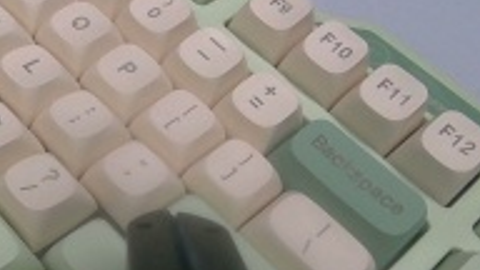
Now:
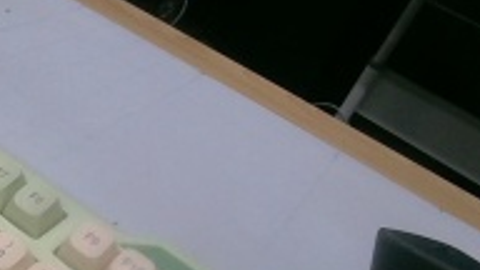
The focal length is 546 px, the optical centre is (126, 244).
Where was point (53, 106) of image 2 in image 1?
out of view
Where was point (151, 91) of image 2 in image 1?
out of view
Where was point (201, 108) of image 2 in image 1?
out of view
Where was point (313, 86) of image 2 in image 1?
out of view
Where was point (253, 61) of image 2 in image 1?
out of view
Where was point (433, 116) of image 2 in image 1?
out of view
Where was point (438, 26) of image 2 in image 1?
out of view
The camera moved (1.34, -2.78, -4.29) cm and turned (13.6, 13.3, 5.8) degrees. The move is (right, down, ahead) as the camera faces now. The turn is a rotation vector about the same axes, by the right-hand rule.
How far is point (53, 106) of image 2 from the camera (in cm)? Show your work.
Same point in image 1: out of view, so can't triangulate
Depth ≈ 33.4 cm
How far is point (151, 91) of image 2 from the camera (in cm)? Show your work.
Same point in image 1: out of view, so can't triangulate
Depth ≈ 38.2 cm
